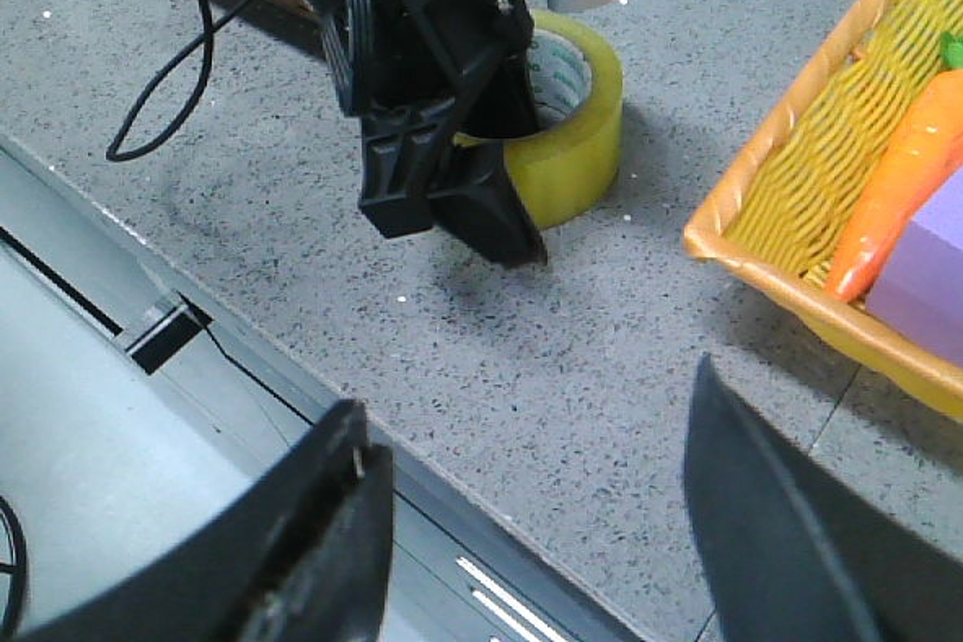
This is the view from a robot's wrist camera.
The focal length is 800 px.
Prompt: Which side of centre would the toy carrot seen at (913, 171) appear on in a copy of this photo wrongly mirrored left-to-right twice, right or left?
Response: right

Prompt: If a robot mixed up left and right and fetched what it thought was the left one of the tape seen at (579, 145) and the toy carrot seen at (913, 171) in this image, which would it bring, the tape seen at (579, 145) or the toy carrot seen at (913, 171)?
Response: the toy carrot

